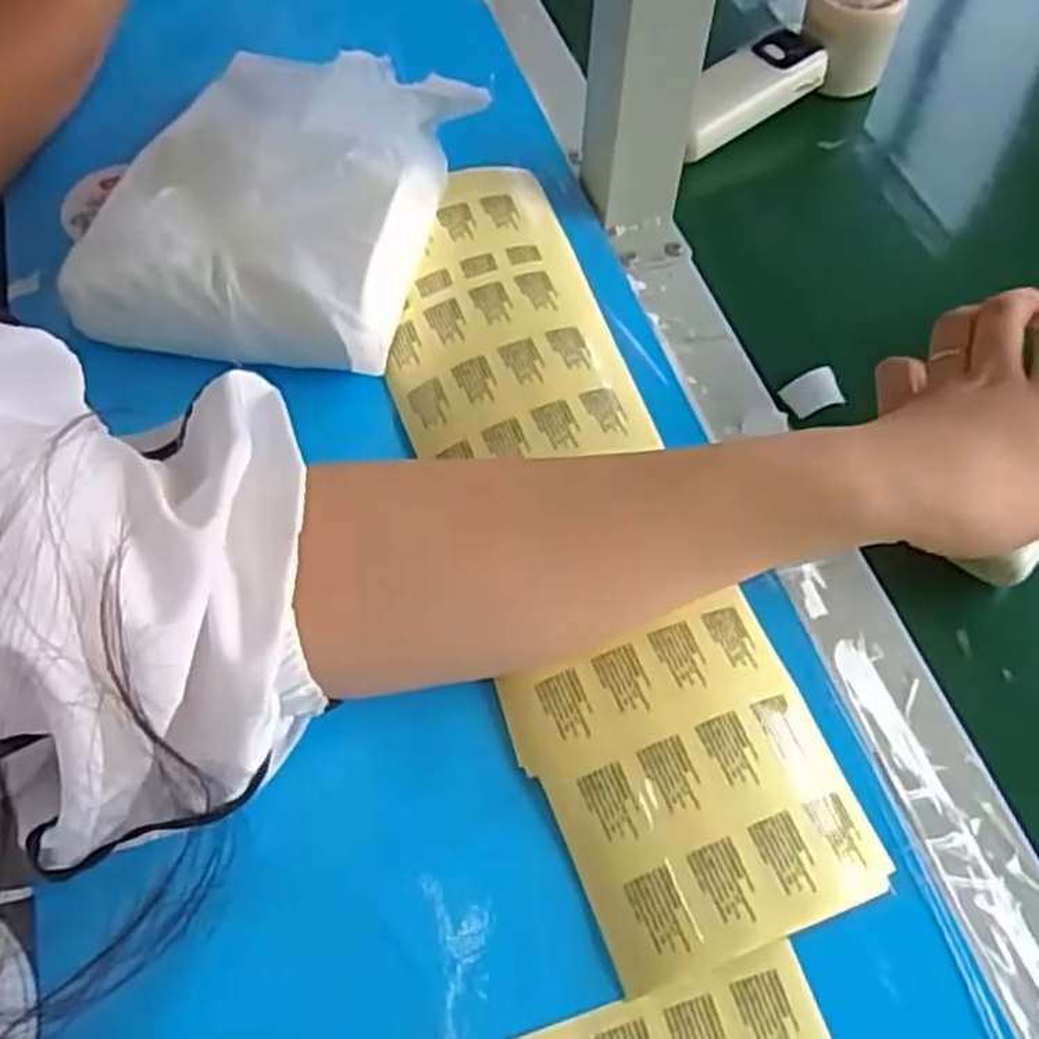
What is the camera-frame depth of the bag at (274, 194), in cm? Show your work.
Edge pixels: (74, 326), (487, 91)
True size parallel to the image plane ≈ 22.1 cm
Size in the image = sqrt((487 - 74)^2 + (326 - 91)^2) = 475 px
Focal length ≈ 900 px
Depth = focal length * true size / size in the image = 900 * 22.1 / 475 = 41.9 cm
